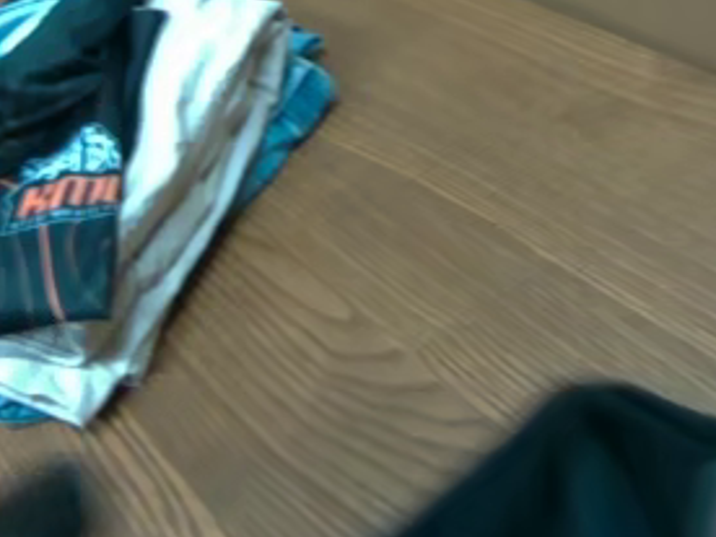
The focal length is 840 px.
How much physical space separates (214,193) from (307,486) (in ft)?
0.592

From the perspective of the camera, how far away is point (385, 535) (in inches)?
15.39

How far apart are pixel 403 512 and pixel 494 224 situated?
0.549 ft

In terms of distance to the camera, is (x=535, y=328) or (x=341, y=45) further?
(x=341, y=45)

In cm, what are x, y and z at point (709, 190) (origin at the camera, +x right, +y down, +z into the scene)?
(19.1, -4.2, 44.5)

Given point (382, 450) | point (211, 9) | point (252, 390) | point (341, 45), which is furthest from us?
point (341, 45)

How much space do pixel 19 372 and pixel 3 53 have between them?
188 millimetres

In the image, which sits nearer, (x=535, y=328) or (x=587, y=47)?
(x=535, y=328)

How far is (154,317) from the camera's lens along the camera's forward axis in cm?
47.4

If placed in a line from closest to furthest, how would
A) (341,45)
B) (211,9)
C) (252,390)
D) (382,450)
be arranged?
(382,450), (252,390), (211,9), (341,45)

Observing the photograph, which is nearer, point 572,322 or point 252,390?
point 572,322

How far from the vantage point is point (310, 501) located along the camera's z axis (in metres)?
0.412

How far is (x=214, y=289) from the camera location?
1.672ft

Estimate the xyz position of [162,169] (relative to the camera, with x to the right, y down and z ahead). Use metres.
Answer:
(-0.104, -0.053, 0.452)

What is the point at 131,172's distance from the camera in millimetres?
453

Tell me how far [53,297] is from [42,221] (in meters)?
0.040

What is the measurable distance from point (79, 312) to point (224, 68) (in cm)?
16.1

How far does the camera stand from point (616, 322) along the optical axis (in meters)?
0.417

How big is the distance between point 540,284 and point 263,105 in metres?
0.210

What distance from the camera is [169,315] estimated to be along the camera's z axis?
1.662 ft

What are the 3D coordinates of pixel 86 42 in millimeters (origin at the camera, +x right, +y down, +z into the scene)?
(-156, -130, 483)

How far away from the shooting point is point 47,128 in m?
0.469

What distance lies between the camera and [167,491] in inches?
17.27
